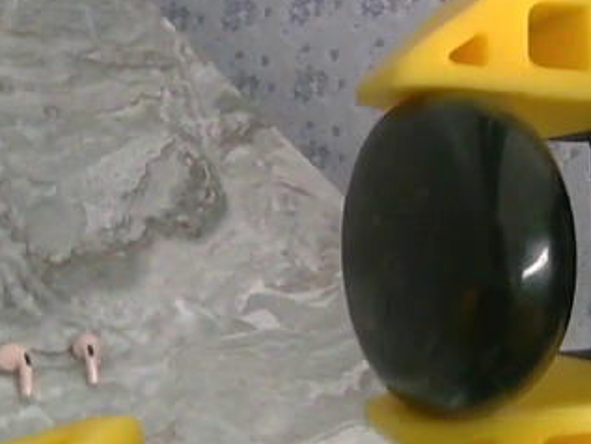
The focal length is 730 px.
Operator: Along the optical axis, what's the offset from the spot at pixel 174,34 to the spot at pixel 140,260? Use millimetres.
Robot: -232 millimetres
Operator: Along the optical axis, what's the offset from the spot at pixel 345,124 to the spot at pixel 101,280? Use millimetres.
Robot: -304 millimetres
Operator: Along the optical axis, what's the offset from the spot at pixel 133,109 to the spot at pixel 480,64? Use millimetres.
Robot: -561 millimetres
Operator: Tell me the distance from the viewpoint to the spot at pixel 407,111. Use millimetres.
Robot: 108 millimetres
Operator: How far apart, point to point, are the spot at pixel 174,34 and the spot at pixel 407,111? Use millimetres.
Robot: 722 millimetres
